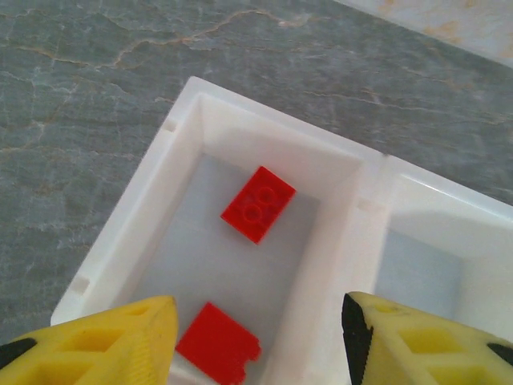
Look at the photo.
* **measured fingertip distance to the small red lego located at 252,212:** 0.124 meters
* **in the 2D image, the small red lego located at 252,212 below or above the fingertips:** above
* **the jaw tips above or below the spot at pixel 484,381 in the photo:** above
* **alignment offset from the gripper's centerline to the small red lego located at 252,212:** 0.003 meters to the left / 0.034 meters down
